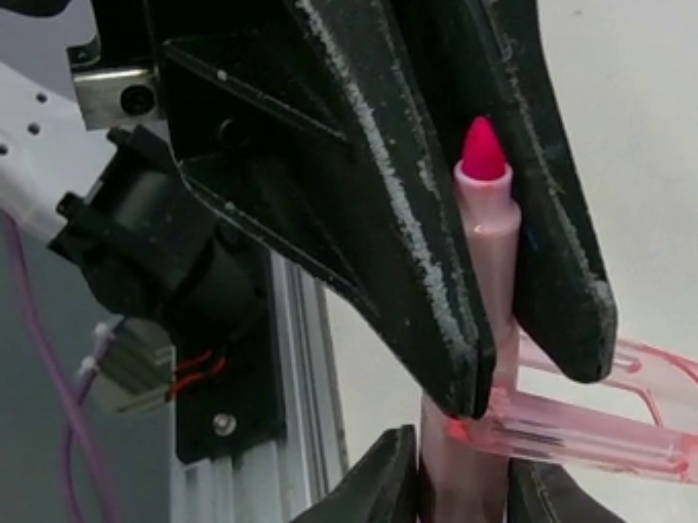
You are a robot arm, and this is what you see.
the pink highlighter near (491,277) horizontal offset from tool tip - 5 mm right.
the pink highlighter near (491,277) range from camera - 102 mm.
